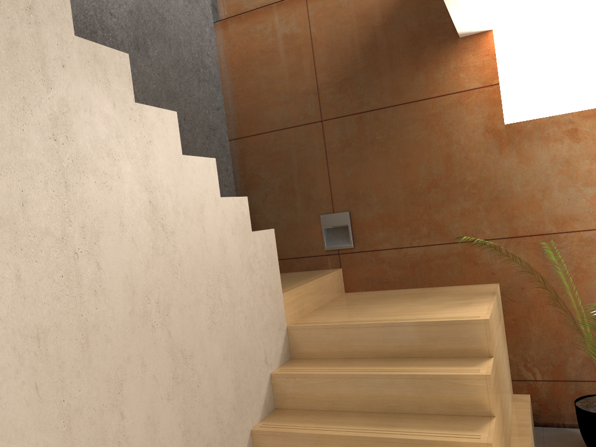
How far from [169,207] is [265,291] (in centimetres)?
83

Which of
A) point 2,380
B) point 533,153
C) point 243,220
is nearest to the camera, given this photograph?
point 2,380

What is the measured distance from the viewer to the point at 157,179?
198 centimetres

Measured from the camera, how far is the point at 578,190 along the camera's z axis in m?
3.11

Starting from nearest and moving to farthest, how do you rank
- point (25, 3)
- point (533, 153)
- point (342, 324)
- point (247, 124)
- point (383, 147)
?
point (25, 3) → point (342, 324) → point (533, 153) → point (383, 147) → point (247, 124)

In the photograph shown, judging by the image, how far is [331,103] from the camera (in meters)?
3.70

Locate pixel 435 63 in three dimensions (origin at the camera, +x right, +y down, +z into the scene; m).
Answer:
(0.91, -1.05, 3.39)

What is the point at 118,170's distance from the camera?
1.79 meters

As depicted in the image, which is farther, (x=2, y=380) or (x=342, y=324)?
(x=342, y=324)

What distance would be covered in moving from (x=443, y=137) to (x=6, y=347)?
9.26 feet

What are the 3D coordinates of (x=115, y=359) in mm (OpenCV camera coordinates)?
(-594, 443, 1681)

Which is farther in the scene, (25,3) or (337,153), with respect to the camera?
(337,153)

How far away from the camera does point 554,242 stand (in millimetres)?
3173

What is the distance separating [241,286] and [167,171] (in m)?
0.69

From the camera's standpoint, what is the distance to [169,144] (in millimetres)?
2065

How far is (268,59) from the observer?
3880mm

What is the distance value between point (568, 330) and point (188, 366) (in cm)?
239

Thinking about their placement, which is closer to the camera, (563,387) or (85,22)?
(85,22)

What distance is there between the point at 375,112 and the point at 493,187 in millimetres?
936

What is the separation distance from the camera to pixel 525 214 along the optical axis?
3.23 m

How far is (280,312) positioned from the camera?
2780 mm

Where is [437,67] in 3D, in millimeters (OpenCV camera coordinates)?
(919, -1026, 3389)

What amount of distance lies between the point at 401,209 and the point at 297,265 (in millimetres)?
891
